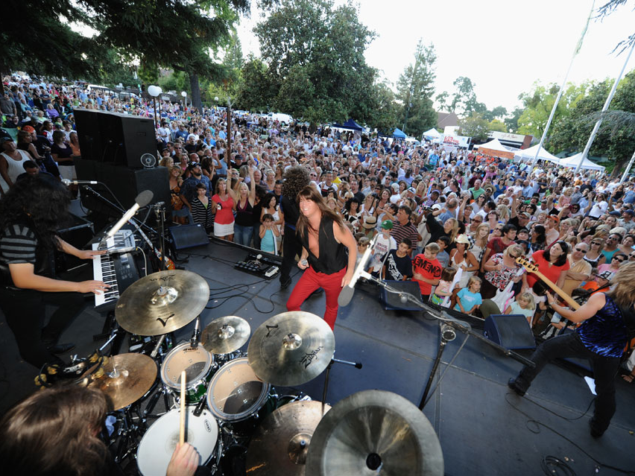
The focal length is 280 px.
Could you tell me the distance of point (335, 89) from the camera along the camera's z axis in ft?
63.5

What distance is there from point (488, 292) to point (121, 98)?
5033 centimetres

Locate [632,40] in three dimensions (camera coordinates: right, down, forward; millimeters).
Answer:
(7853, -4914, 6611)

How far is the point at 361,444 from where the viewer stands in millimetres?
1395

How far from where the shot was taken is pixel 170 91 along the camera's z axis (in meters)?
56.5

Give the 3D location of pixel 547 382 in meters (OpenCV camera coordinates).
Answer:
(3.05, 1.91, 3.57)

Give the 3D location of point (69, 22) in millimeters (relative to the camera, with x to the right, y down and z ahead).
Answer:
(-8103, -7086, 9697)

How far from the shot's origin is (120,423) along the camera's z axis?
2447mm

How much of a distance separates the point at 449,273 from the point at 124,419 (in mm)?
4561

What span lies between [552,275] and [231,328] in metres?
5.23

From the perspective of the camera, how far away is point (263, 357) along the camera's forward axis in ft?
7.42

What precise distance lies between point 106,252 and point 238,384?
2240 millimetres

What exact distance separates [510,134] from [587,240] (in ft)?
184

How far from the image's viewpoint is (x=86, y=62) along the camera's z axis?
475 inches

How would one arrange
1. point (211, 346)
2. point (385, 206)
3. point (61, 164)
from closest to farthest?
point (211, 346) < point (385, 206) < point (61, 164)

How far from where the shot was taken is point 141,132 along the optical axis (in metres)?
5.46

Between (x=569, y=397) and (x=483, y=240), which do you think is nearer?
(x=569, y=397)

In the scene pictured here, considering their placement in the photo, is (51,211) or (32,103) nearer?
(51,211)

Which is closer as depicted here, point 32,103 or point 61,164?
point 61,164

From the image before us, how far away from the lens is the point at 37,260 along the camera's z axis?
273cm

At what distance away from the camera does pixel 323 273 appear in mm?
3536

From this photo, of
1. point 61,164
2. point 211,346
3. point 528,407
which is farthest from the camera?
point 61,164

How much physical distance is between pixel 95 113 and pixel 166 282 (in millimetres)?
4881
